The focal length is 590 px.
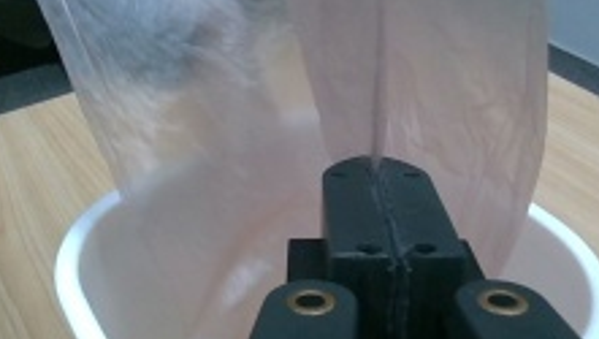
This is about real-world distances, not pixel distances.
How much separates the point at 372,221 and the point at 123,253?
0.114 meters

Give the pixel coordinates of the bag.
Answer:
(383, 6)

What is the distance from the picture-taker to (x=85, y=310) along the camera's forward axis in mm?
147

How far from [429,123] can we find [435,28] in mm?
22

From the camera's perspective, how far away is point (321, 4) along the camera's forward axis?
0.419ft

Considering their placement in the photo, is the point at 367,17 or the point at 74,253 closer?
the point at 367,17

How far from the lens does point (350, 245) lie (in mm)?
83

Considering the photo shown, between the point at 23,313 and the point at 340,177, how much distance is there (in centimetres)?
28.8

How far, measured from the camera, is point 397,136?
0.452 ft

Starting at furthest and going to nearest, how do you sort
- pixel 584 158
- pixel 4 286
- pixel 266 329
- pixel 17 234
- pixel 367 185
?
1. pixel 584 158
2. pixel 17 234
3. pixel 4 286
4. pixel 367 185
5. pixel 266 329

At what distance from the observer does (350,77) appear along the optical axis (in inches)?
5.15

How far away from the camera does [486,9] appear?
0.440ft

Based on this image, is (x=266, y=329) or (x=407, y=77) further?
(x=407, y=77)

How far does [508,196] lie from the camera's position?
152 millimetres

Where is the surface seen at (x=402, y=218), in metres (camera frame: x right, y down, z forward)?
(0.016, 0.007, 0.090)

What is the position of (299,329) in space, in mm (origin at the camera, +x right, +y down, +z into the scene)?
(0, 18, 65)

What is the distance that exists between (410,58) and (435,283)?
0.069 meters

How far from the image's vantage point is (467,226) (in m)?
0.150
